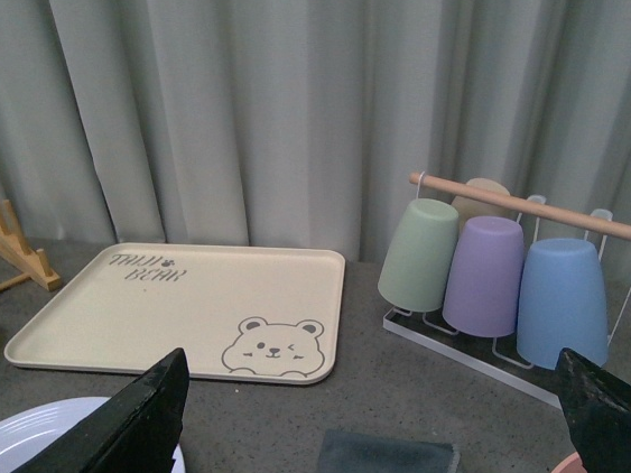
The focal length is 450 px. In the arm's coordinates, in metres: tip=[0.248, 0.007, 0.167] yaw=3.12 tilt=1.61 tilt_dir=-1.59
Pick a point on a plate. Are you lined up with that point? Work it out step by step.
Plate: at (10, 442)
Spot straight below the gripper: below the image
Offset right in the image ~ -0.296 m
Offset up in the image ~ 0.193 m
Image right, in the arm's axes = (cos(yaw), sin(yaw)) = (cos(3.12), sin(3.12)) = (-1.000, 0.022)
Image up, in the arm's axes = (-sin(yaw), cos(yaw)) = (-0.022, -1.000)
Move = offset right * image right + offset up * image up = -0.296 * (-1.000, 0.022) + 0.193 * (-0.022, -1.000) = (0.292, -0.200) m
Goal = tip + move = (0.248, 0.007) + (0.292, -0.200) = (0.540, -0.193) m
Length of the move = sqrt(0.292**2 + (-0.200)**2) = 0.354 m
Lined up (within 0.02 m)? 0.354 >= 0.02, so no
